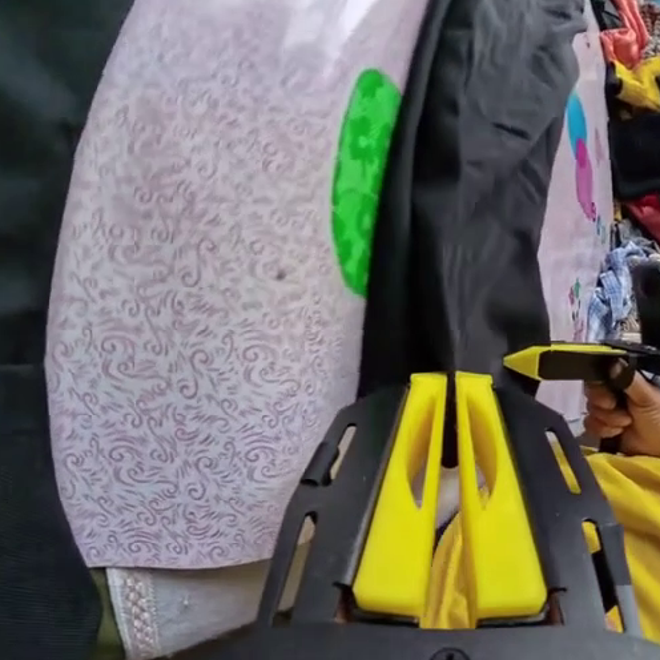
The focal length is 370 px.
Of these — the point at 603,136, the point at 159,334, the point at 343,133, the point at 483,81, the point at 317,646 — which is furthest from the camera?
the point at 603,136

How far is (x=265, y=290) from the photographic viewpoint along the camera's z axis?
0.15m

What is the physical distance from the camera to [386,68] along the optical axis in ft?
0.64

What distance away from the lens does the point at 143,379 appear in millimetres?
134

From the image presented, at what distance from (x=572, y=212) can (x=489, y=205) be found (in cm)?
35.2

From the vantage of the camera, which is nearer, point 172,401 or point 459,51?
point 172,401

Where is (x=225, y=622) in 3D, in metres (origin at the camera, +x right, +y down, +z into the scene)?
(-0.064, 0.142, 0.156)

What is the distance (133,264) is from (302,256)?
69 mm

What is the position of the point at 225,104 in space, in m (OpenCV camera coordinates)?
(-0.047, -0.092, 0.143)

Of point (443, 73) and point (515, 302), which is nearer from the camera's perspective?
point (443, 73)

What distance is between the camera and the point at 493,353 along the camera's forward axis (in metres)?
0.29

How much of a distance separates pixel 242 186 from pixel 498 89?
10.76 inches

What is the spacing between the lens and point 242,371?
5.91 inches

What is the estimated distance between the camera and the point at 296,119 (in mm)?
158

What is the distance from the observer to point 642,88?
639mm

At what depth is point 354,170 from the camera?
187 mm

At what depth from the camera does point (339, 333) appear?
18.8 centimetres

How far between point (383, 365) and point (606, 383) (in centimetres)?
22.2

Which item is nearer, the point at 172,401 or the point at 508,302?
the point at 172,401

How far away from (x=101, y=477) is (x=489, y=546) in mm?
138

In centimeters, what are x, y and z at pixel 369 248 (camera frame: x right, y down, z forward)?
(2.0, -4.5, 20.6)

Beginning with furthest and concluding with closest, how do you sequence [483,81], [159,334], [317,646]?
[483,81]
[159,334]
[317,646]

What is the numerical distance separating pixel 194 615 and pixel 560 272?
1.842 feet
